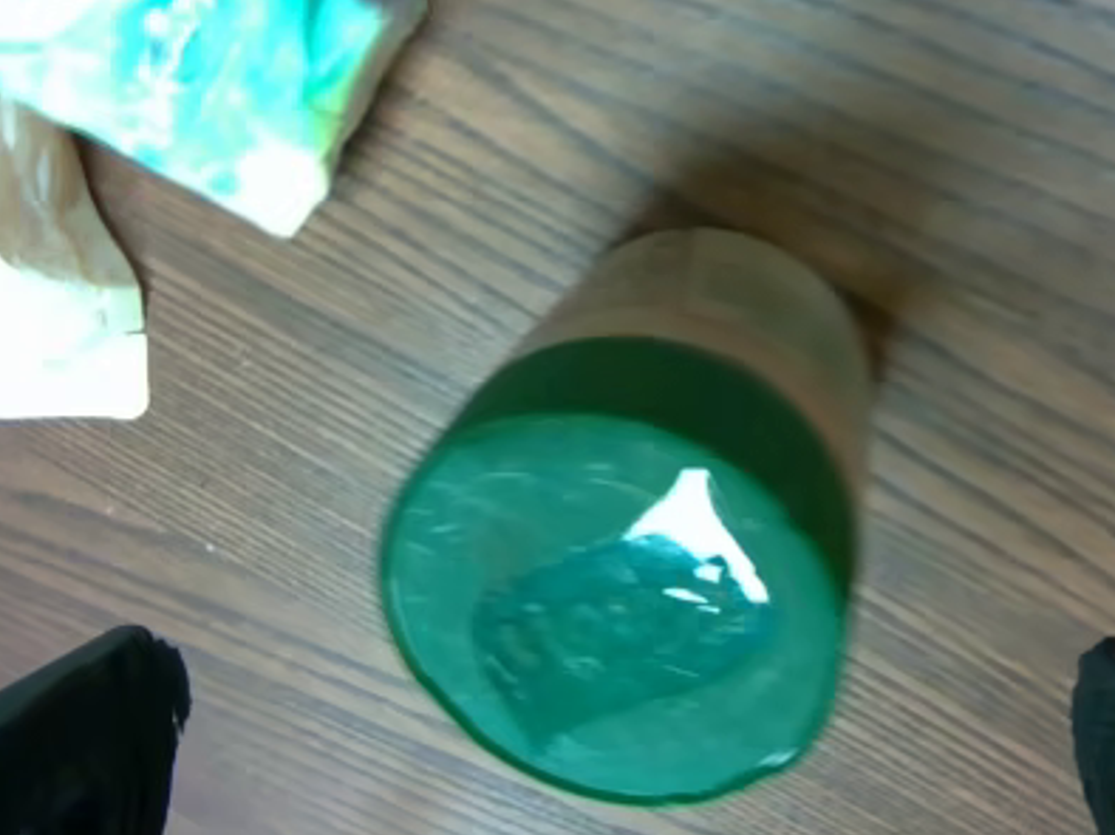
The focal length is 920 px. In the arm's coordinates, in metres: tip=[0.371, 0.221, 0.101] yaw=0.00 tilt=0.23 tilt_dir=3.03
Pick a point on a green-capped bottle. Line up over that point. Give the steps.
Green-capped bottle: at (618, 542)
Where the gripper would land: (682, 562)
Offset right in the picture ≈ -0.008 m
Offset up in the picture ≈ 0.001 m
Picture right, in the arm's axes = (cos(yaw), sin(yaw)) = (cos(0.00), sin(0.00)) = (1.000, 0.000)
Picture up, in the arm's axes = (-sin(yaw), cos(yaw)) = (0.000, 1.000)
Move = offset right × picture right + offset up × picture up = -0.008 × (1.000, 0.000) + 0.001 × (0.000, 1.000) = (-0.008, 0.001) m
New position = tip + move = (0.371, 0.221) + (-0.008, 0.001) = (0.363, 0.222) m
Length of the move = √((-0.008)² + 0.001²) = 0.008 m
Already lined up (within 0.02 m)? 0.008 < 0.02, so yes
